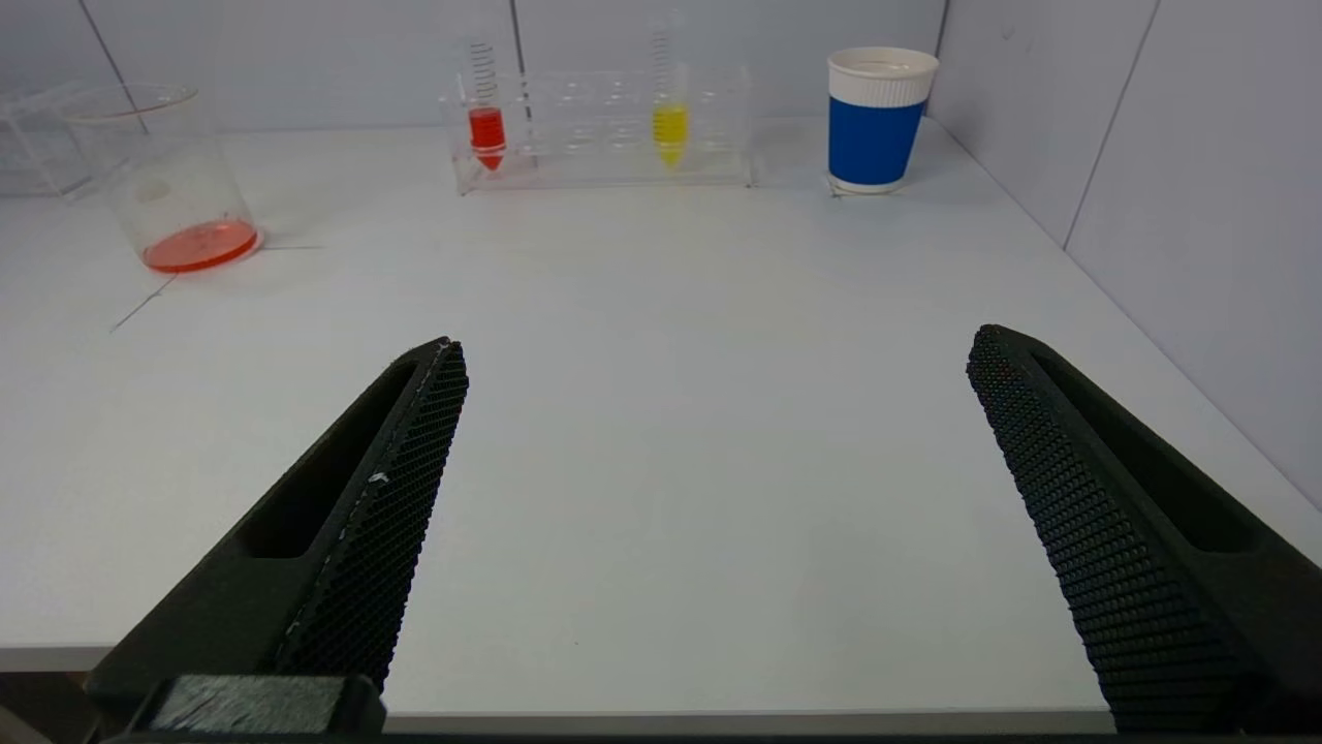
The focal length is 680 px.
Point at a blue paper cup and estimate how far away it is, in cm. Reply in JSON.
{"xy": [870, 158], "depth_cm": 49.9}
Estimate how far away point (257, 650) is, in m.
0.066
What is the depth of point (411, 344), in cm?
38.0
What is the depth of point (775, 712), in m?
0.214
